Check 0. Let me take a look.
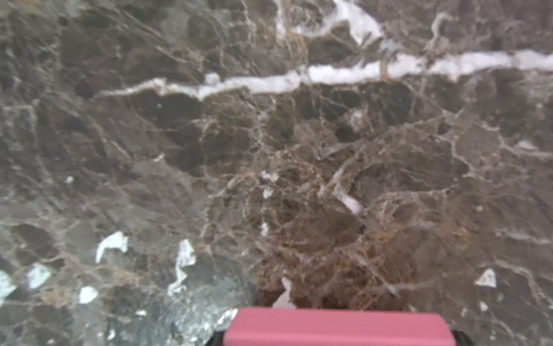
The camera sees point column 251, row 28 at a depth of 10.9 cm.
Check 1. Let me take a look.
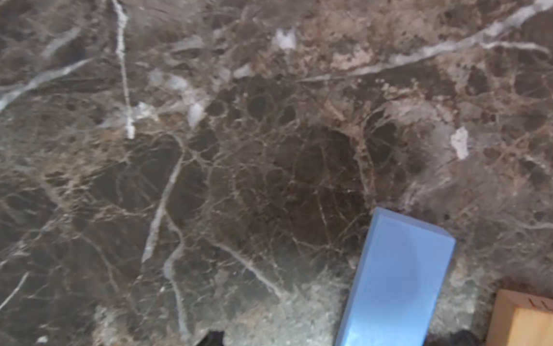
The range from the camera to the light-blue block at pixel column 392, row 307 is 11.3 cm.
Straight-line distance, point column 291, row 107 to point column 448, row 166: 6.5 cm.
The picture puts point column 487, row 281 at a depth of 11.9 cm.
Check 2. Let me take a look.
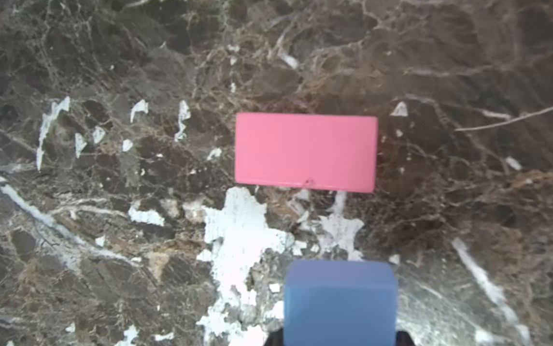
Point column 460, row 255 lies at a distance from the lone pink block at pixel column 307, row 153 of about 7.8 cm.
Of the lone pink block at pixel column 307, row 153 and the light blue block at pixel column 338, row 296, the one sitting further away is the lone pink block.
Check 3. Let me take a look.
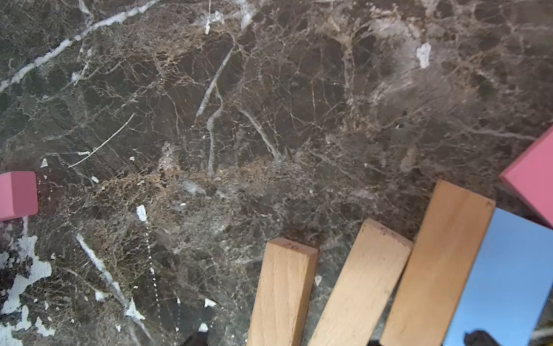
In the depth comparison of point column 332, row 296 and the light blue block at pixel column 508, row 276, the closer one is the light blue block at pixel column 508, row 276.
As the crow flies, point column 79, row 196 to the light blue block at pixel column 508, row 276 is 26.3 cm.
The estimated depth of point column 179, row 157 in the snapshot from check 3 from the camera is 21.4 cm.
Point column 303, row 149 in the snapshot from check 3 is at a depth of 17.6 cm.
